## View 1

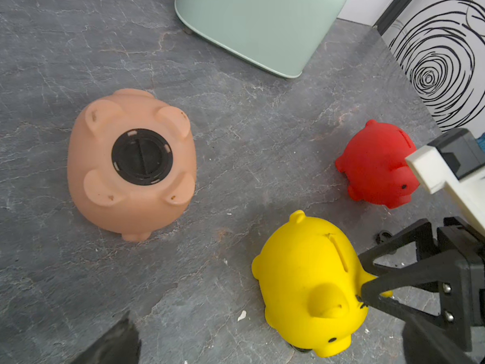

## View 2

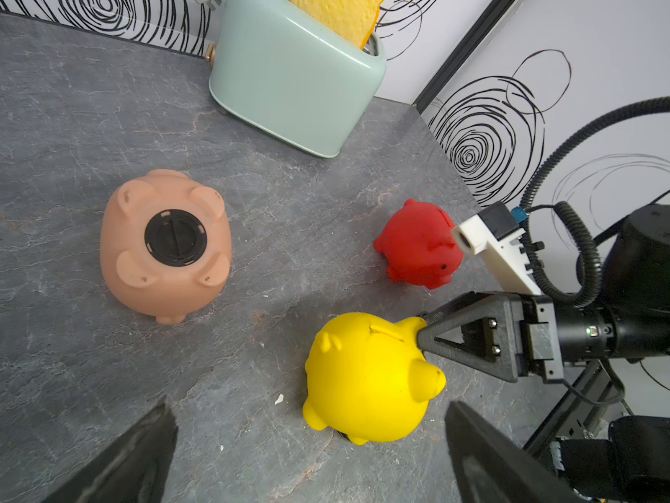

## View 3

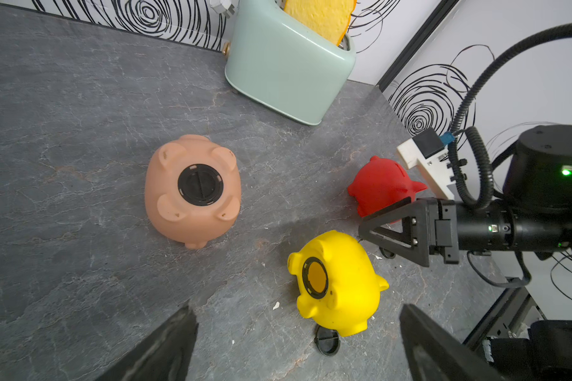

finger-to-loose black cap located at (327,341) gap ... 25cm.
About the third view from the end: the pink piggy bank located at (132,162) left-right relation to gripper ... Left.
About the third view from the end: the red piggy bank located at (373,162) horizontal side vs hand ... Right.
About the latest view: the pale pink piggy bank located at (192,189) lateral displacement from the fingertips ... Left 11cm.
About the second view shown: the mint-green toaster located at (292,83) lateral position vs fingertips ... Left 2cm.
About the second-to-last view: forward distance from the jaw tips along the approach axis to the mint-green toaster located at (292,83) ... 38cm.
